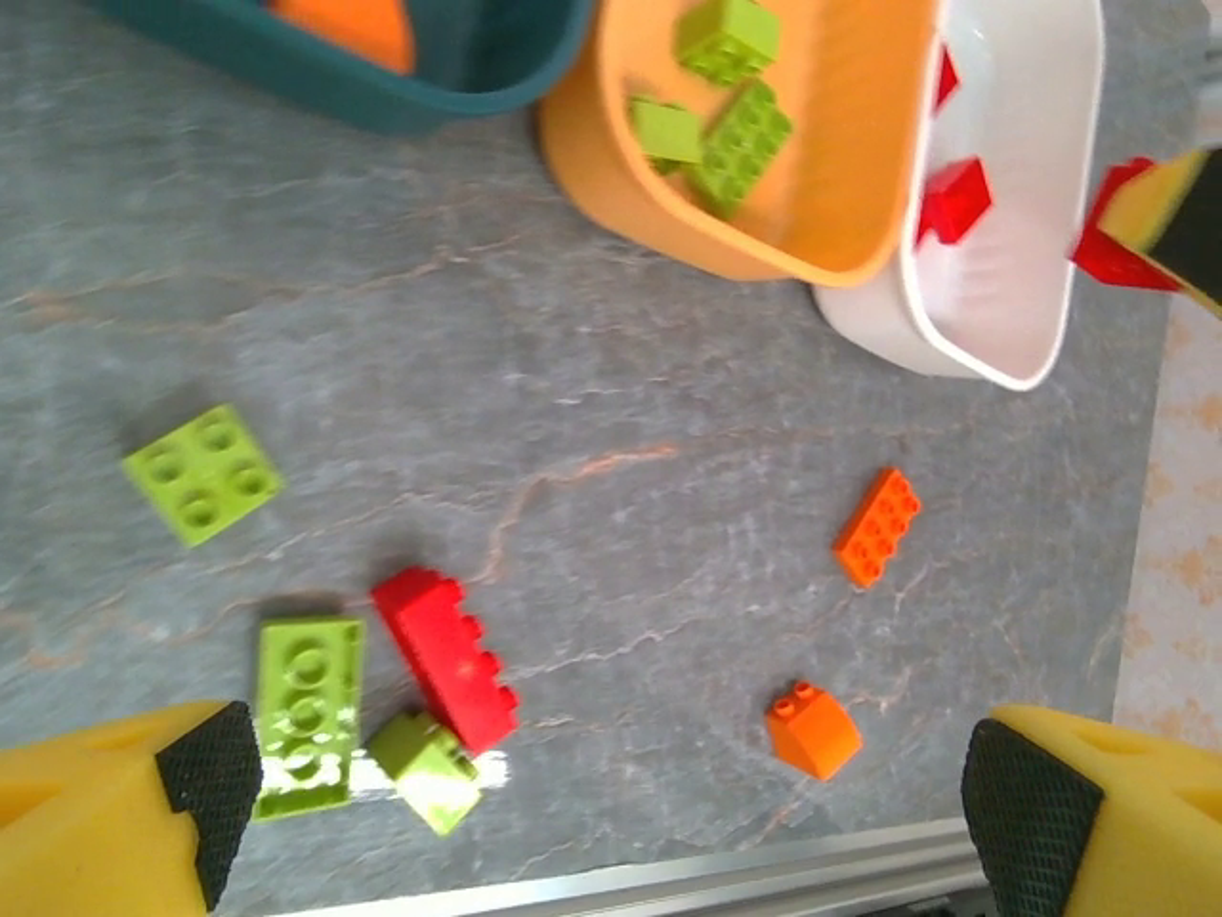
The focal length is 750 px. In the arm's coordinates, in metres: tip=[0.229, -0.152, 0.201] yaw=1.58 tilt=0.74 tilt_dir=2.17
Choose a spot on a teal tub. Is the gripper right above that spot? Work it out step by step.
Teal tub: at (489, 56)
Where the gripper would land: (267, 541)
Gap right in the picture: about 0.077 m
Gap up in the picture: about 0.168 m
Picture right, in the arm's axes = (cos(yaw), sin(yaw)) = (cos(1.58), sin(1.58)) = (-0.009, 1.000)
Picture up, in the arm's axes = (-sin(yaw), cos(yaw)) = (-1.000, -0.009)
Move = gap right * picture right + gap up * picture up = 0.077 * (-0.009, 1.000) + 0.168 * (-1.000, -0.009) = (-0.169, 0.075) m
New position = tip + move = (0.229, -0.152) + (-0.169, 0.075) = (0.060, -0.077) m
Distance to move = sqrt((-0.169)^2 + 0.075^2) = 0.185 m
Lined up (within 0.02 m)? 0.185 >= 0.02, so no
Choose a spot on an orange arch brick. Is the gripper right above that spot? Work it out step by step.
Orange arch brick: at (371, 29)
Where the gripper would land: (267, 541)
Gap right in the picture: about 0.027 m
Gap up in the picture: about 0.157 m
Picture right, in the arm's axes = (cos(yaw), sin(yaw)) = (cos(1.58), sin(1.58)) = (-0.009, 1.000)
Picture up, in the arm's axes = (-sin(yaw), cos(yaw)) = (-1.000, -0.009)
Move = gap right * picture right + gap up * picture up = 0.027 * (-0.009, 1.000) + 0.157 * (-1.000, -0.009) = (-0.157, 0.026) m
New position = tip + move = (0.229, -0.152) + (-0.157, 0.026) = (0.072, -0.126) m
Distance to move = sqrt((-0.157)^2 + 0.026^2) = 0.159 m
Lined up (within 0.02 m)? 0.159 >= 0.02, so no
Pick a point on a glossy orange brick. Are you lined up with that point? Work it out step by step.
Glossy orange brick: at (867, 543)
Where the gripper would land: (267, 541)
Gap right in the picture: about 0.305 m
Gap up in the picture: about -0.035 m
Picture right, in the arm's axes = (cos(yaw), sin(yaw)) = (cos(1.58), sin(1.58)) = (-0.009, 1.000)
Picture up, in the arm's axes = (-sin(yaw), cos(yaw)) = (-1.000, -0.009)
Move = gap right * picture right + gap up * picture up = 0.305 * (-0.009, 1.000) + (-0.035) * (-1.000, -0.009) = (0.032, 0.305) m
New position = tip + move = (0.229, -0.152) + (0.032, 0.305) = (0.261, 0.153) m
Distance to move = sqrt(0.032^2 + 0.305^2) = 0.307 m
Lined up (within 0.02 m)? 0.307 >= 0.02, so no
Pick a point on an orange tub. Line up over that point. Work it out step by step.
Orange tub: at (821, 218)
Where the gripper would land: (267, 541)
Gap right in the picture: about 0.245 m
Gap up in the picture: about 0.131 m
Picture right, in the arm's axes = (cos(yaw), sin(yaw)) = (cos(1.58), sin(1.58)) = (-0.009, 1.000)
Picture up, in the arm's axes = (-sin(yaw), cos(yaw)) = (-1.000, -0.009)
Move = gap right * picture right + gap up * picture up = 0.245 * (-0.009, 1.000) + 0.131 * (-1.000, -0.009) = (-0.133, 0.244) m
New position = tip + move = (0.229, -0.152) + (-0.133, 0.244) = (0.096, 0.092) m
Distance to move = sqrt((-0.133)^2 + 0.244^2) = 0.278 m
Lined up already (within 0.02 m)? 0.278 >= 0.02, so no
